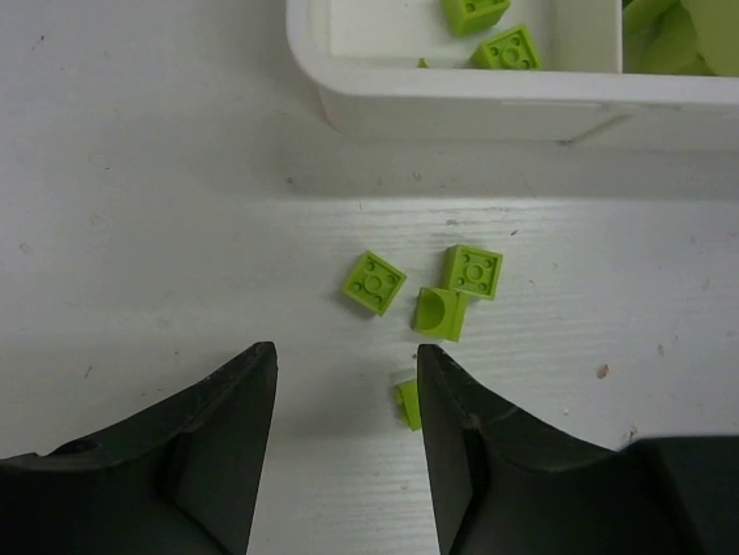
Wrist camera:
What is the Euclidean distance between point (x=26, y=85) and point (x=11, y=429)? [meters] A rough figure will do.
0.11 meters
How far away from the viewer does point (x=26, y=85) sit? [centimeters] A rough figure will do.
17 centimeters
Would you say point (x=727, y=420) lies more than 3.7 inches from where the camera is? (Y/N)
Y
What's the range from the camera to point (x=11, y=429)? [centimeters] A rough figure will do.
16 centimeters
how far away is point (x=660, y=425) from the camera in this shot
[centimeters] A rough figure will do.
19 centimeters
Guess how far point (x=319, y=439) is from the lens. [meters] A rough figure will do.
0.17 meters
